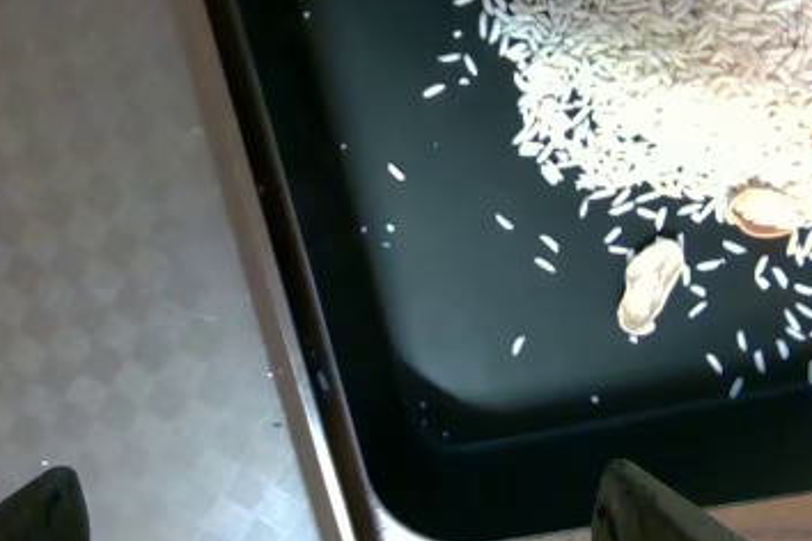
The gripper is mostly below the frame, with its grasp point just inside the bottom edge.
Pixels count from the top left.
the black tray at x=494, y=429 separation from fingertips (centimetres):
14
